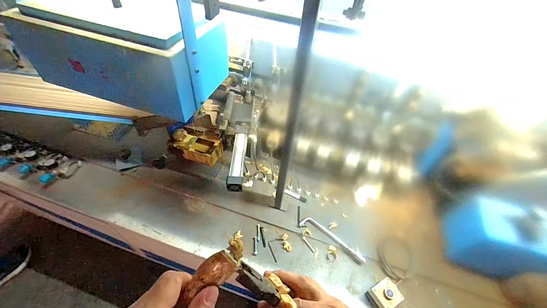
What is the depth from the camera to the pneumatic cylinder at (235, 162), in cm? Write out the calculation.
Edges: (240, 132), (234, 191)
True span across the line of sight ≈ 20.1 cm
Span in the image = √((240 − 234)² + (191 − 132)²) = 59 px
Focal length ≈ 240 px
Distance = focal length × true span / span in the image = 240 × 20.1 / 59 = 81.8 cm
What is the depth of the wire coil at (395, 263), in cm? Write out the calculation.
Edges: (396, 239), (396, 282)
True span across the line of sight ≈ 15.9 cm
Span in the image = 282 − 239 = 43 px
Distance = focal length × true span / span in the image = 240 × 15.9 / 43 = 88.7 cm
